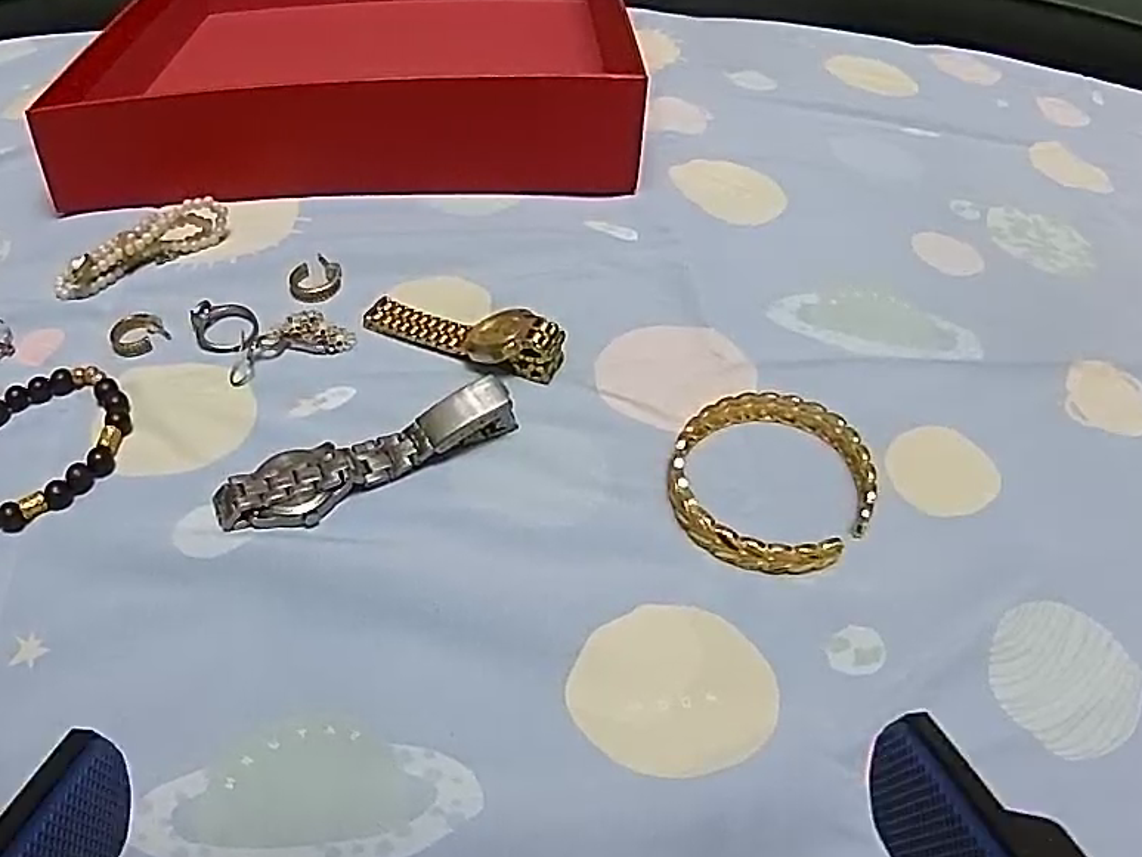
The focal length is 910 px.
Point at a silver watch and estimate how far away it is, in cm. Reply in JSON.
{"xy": [297, 485], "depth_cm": 23.3}
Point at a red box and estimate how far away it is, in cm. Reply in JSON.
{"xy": [207, 58], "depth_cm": 44.3}
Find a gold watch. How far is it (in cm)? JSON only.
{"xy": [510, 339], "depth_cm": 26.1}
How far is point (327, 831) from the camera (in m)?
0.173
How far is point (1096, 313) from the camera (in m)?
0.288
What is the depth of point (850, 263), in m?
0.304
